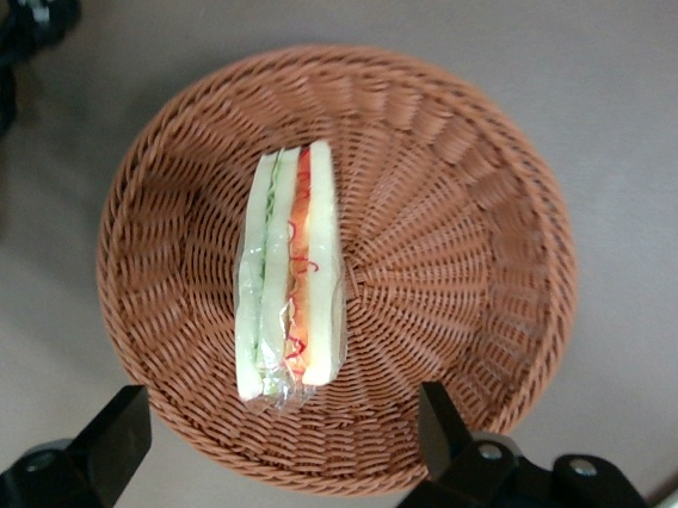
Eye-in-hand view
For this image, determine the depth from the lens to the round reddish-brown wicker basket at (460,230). 307 mm
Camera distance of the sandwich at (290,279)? 237 mm
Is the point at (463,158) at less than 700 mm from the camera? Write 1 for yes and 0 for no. 1
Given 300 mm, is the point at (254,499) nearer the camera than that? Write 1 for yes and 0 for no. 0
